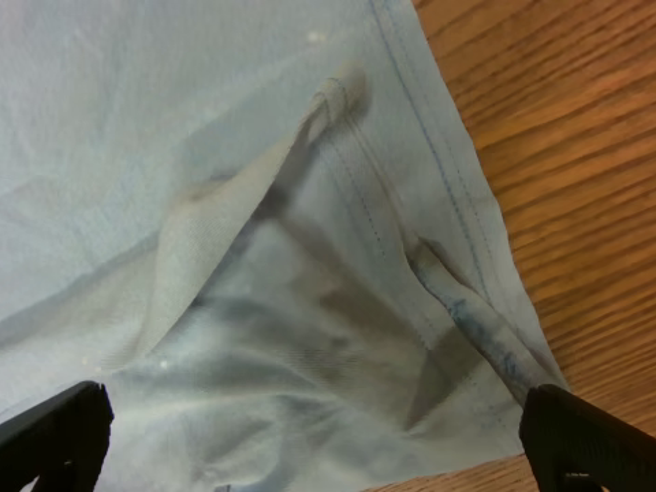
- How far back from the lens is the hem at (457, 172), in inches?
- Approximately 6.8 inches.
- How far back from the lens is the spot at (328, 111), in inches?
- Approximately 6.8 inches.
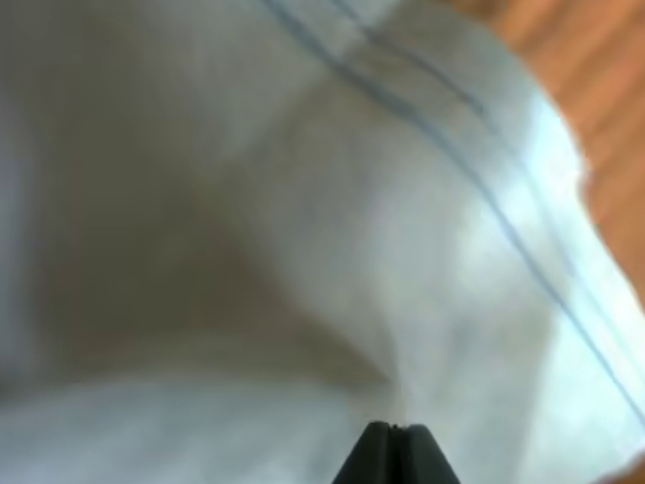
- How far back from the lens is the spot at (519, 14), in inches?
- Approximately 3.0 inches.
- How far back from the lens is the spot at (557, 269), in inches?
- Approximately 4.1 inches.
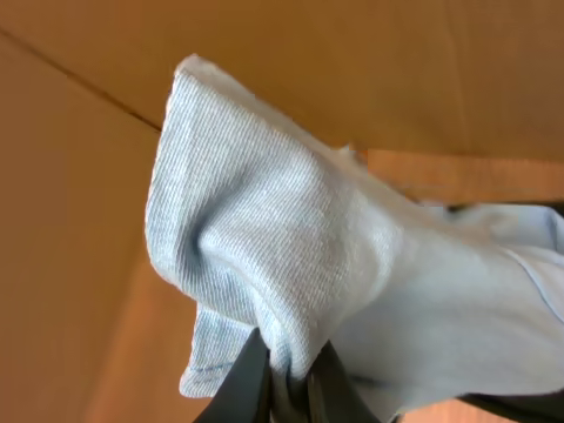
- How far back from the lens is the spot at (38, 282), in inches?
- Approximately 22.7 inches.
- How far back from the lens is the spot at (79, 194), in inches?
- Approximately 24.1 inches.
